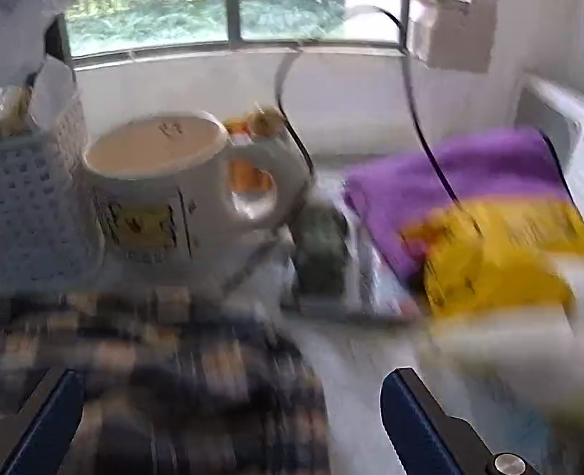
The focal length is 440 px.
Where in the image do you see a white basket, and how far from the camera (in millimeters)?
(15, 211), 222 millimeters

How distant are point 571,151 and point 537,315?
1723 mm

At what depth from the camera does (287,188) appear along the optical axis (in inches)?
11.15

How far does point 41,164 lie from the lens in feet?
0.699

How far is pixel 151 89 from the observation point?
164.1cm

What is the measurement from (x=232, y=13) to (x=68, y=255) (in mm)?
1634

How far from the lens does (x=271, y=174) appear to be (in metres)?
0.278

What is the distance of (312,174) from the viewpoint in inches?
11.50

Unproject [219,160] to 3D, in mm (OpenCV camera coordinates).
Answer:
(-42, -46, 257)

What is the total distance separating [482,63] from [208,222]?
1.897 m

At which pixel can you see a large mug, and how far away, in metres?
(158, 189), 0.239 metres

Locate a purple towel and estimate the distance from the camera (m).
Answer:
(464, 182), 0.325 m

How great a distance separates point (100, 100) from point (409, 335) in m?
1.702

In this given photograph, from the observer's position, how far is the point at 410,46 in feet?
5.906

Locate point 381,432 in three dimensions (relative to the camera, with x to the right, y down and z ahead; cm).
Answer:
(4.5, 9.3, 19.5)

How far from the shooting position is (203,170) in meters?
0.249

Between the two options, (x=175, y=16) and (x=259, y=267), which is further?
(x=175, y=16)

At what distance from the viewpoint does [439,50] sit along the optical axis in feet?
5.550

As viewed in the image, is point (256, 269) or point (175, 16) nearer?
point (256, 269)

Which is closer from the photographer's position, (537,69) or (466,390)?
(466,390)
